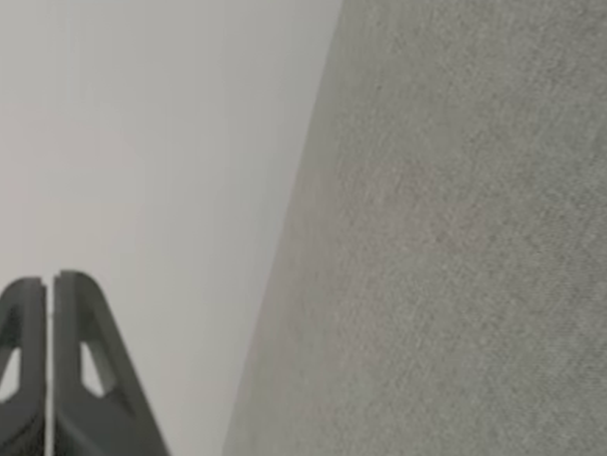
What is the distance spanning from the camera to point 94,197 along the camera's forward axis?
588mm

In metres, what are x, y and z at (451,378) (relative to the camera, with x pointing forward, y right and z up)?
(0.282, 0.044, -0.048)

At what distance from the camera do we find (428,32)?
30.5 cm

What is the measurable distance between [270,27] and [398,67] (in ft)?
0.864

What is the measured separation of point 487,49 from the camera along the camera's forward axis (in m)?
0.268

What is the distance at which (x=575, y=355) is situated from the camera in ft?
0.746

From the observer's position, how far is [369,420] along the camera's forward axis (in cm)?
34.1

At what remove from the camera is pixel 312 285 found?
414 millimetres

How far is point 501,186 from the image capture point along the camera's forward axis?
0.257m

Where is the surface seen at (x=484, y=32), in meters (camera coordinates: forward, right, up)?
(0.270, 0.054, 0.062)

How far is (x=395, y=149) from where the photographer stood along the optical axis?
32.5 centimetres

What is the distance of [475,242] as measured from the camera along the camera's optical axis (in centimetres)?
27.1

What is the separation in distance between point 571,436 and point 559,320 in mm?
28

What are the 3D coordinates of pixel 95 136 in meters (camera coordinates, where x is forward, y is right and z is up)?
(0.565, -0.148, 0.066)
